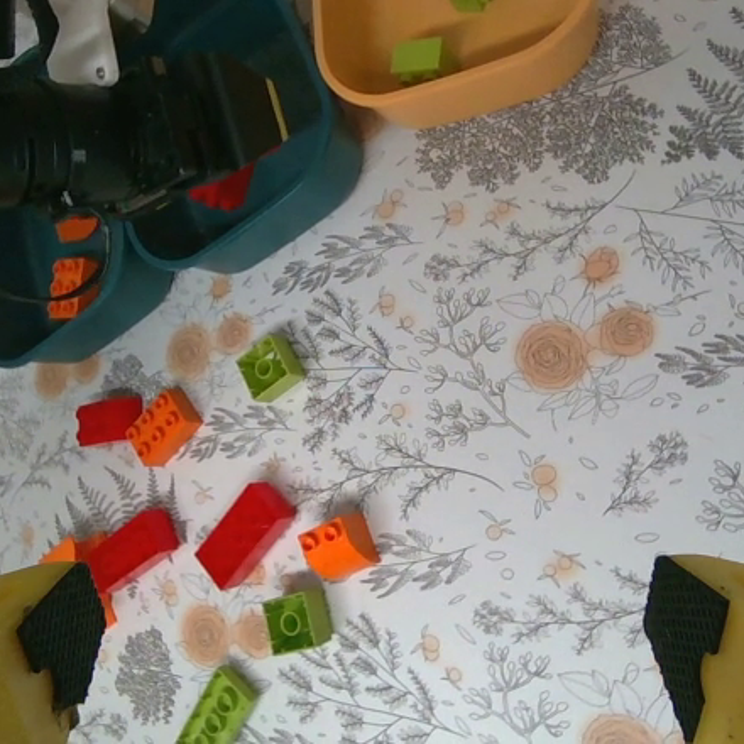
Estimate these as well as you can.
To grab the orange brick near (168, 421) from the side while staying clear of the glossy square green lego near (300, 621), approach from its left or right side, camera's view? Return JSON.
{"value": "left"}
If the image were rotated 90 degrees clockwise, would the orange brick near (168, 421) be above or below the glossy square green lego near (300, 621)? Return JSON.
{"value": "above"}
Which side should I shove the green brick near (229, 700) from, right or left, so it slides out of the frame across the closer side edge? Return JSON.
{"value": "right"}
